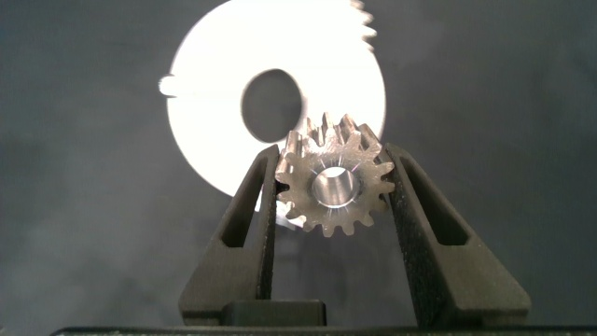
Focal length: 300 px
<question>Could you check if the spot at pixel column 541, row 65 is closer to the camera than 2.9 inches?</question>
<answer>no</answer>
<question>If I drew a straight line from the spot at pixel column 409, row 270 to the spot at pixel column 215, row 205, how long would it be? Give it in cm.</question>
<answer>16.6 centimeters</answer>
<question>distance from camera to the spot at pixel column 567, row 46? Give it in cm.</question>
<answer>18.0 centimeters</answer>
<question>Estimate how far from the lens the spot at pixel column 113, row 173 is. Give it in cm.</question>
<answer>23.1 centimeters</answer>
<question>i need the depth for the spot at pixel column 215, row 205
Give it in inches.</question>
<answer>8.9 inches</answer>
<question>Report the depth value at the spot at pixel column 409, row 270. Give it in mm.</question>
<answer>93 millimeters</answer>
